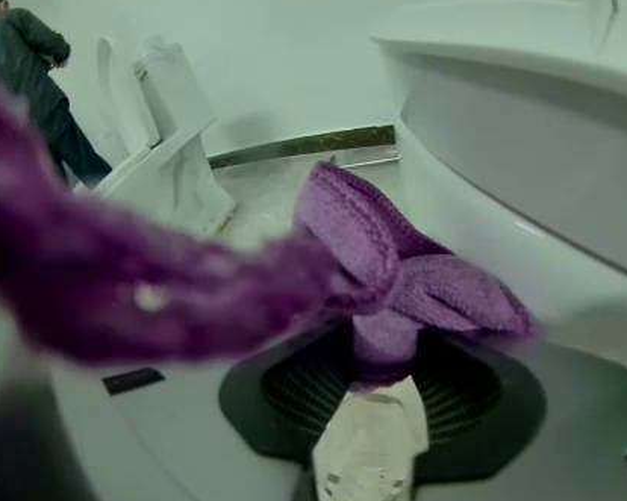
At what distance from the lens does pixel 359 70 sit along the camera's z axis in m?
0.703

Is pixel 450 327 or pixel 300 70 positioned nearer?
pixel 450 327

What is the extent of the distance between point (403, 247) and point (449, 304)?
0.102 feet

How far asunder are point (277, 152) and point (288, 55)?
531 millimetres

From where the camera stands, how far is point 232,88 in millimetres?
1003

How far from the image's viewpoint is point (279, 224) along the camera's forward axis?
0.872 m

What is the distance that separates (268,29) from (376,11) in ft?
1.486

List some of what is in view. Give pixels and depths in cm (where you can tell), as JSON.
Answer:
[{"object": "toilet", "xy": [577, 185]}, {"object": "purple cloth", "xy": [383, 256], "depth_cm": 8.9}]

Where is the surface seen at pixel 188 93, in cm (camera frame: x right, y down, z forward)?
(-48.9, -52.6, 71.0)

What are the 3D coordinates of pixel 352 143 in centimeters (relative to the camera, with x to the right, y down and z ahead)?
(16.3, -49.8, 98.7)

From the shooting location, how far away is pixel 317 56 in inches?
28.49

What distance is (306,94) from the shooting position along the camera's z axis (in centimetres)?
88.3

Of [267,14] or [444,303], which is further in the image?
[267,14]

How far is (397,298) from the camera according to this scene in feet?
0.299

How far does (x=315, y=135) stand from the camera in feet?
3.412

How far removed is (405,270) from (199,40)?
139.0cm

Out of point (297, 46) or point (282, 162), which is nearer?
point (297, 46)

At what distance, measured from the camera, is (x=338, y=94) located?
2.711ft
